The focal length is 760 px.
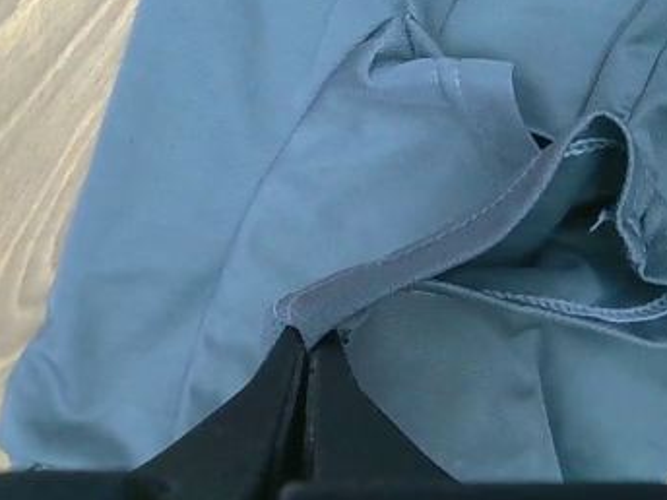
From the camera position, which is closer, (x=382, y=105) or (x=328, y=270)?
(x=382, y=105)

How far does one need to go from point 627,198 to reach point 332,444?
14.8cm

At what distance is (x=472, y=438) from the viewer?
0.25m

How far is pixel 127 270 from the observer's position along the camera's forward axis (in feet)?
0.90

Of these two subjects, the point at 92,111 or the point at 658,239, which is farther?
the point at 92,111

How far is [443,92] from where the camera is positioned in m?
0.21

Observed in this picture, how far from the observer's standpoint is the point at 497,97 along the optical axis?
20.6 cm

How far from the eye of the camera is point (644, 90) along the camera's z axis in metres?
0.22

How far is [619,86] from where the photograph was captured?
8.83 inches

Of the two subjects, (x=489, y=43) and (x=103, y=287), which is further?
(x=103, y=287)

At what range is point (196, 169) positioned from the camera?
261 millimetres

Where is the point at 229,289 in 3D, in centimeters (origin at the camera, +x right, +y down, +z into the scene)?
(-3.6, 1.4, 26.7)

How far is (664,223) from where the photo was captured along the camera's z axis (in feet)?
0.73

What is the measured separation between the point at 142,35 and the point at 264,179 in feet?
0.21

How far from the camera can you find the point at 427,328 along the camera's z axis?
0.24 meters

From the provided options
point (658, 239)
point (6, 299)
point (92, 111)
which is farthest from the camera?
point (6, 299)

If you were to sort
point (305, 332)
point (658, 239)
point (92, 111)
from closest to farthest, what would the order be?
point (305, 332), point (658, 239), point (92, 111)

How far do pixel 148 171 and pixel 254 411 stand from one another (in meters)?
0.18

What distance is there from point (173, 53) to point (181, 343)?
0.10 m

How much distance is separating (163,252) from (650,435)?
0.573 feet

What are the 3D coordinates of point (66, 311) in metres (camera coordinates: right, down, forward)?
(-0.099, 0.023, 0.282)

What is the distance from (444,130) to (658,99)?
63 mm

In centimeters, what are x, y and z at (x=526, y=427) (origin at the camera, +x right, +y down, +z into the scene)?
(6.3, 5.8, 24.7)
